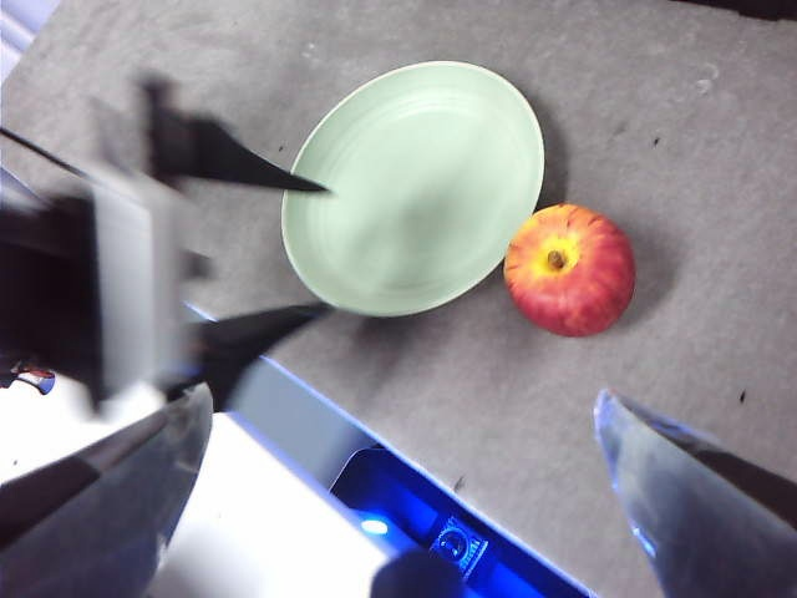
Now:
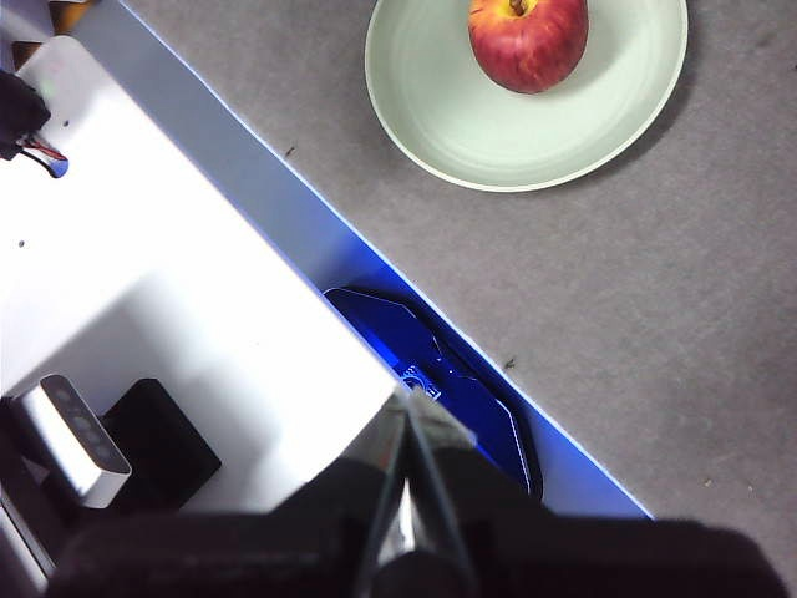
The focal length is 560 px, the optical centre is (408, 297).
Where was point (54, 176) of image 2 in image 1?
[43, 393]
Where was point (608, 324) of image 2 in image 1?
[544, 419]
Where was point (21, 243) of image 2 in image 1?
[17, 461]
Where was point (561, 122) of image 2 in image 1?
[459, 242]
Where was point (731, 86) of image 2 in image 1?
[600, 174]
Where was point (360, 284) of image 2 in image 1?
hidden
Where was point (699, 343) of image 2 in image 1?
hidden
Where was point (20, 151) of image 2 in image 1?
[16, 378]
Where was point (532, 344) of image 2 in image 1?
[477, 457]
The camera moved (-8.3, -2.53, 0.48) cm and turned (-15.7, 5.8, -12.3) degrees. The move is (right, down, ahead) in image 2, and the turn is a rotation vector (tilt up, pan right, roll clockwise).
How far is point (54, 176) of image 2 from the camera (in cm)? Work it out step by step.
Match in image 1: (43, 393)
Lens distortion: small
With the camera's turn undone = (43, 393) rotated by (15.7, -5.8, 12.3) degrees = (-44, 147)
Disparity in x = -44 - 54 = -98 px
Pixels from centre = -44 - 408 = -452 px
Depth = (focal length * move right - pixels from centre * move ahead) / disparity = (560 * (-8.3) - (-452) * 0.48) / (-98) = (-4648 - (-216.96)) / (-98) = -4431.04 / (-98) = 45.2 cm
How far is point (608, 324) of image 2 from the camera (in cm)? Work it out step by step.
Match in image 1: (544, 419)
Lens distortion: small
With the camera's turn undone = (544, 419) rotated by (15.7, -5.8, 12.3) degrees = (471, 283)
Disparity in x = 471 - 608 = -137 px
Pixels from centre = 471 - 408 = 63 px
Depth = (focal length * move right - pixels from centre * move ahead) / disparity = (560 * (-8.3) - 63 * 0.48) / (-137) = (-4648 - 30.24) / (-137) = -4678.24 / (-137) = 34.1 cm
